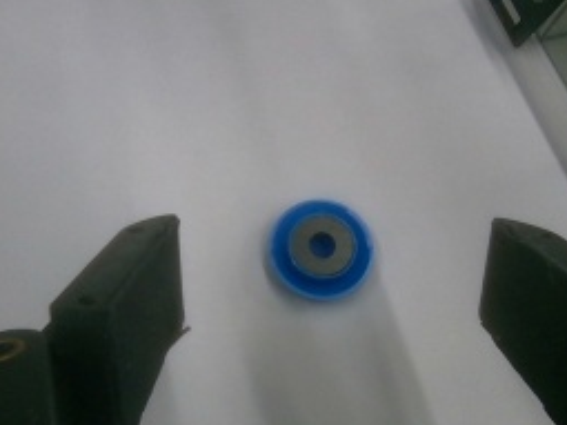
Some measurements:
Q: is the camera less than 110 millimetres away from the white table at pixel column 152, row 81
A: No.
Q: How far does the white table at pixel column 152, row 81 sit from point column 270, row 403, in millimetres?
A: 107 millimetres.
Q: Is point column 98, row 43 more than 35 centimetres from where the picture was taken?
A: No.
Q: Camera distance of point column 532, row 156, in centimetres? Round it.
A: 16 centimetres.
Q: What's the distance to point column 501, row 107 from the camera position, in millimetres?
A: 163 millimetres.
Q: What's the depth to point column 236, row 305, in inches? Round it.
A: 5 inches.
